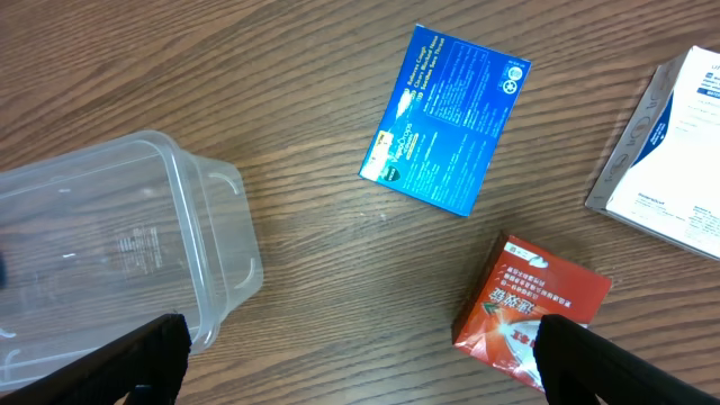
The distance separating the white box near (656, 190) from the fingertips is 22.7 centimetres.
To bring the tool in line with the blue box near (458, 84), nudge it right.
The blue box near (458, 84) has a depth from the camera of 24.7 centimetres.
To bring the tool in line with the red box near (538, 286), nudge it right.
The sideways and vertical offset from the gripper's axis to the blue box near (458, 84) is 6.8 centimetres right and 4.0 centimetres up.
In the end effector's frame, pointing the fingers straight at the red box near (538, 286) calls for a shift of 11.9 centimetres right and 7.9 centimetres down.
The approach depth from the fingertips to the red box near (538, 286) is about 12.3 centimetres.
